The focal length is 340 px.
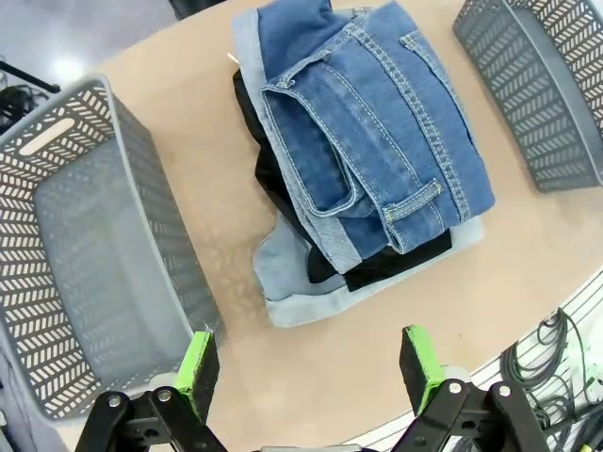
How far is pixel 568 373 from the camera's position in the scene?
520 mm

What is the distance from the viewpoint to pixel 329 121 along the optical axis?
0.25 m

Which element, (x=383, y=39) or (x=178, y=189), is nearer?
(x=383, y=39)

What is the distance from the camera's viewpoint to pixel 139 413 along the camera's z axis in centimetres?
8.6

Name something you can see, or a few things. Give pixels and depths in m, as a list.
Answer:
- top dark denim (396, 141): 0.263 m

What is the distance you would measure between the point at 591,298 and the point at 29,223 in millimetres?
1019

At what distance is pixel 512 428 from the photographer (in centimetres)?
7.3

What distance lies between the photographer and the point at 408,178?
10.40 inches

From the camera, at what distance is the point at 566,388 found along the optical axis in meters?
0.52

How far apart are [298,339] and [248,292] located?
78 mm

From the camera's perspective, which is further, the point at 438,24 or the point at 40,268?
the point at 438,24

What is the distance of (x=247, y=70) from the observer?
0.27 m

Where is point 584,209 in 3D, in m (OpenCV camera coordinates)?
(0.438, -0.027, 0.392)

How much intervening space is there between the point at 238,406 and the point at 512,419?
1.185 feet

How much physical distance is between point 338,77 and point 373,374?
0.32m

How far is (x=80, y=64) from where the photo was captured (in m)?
1.28

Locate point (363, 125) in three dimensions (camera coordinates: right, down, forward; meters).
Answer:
(0.050, -0.081, 0.259)
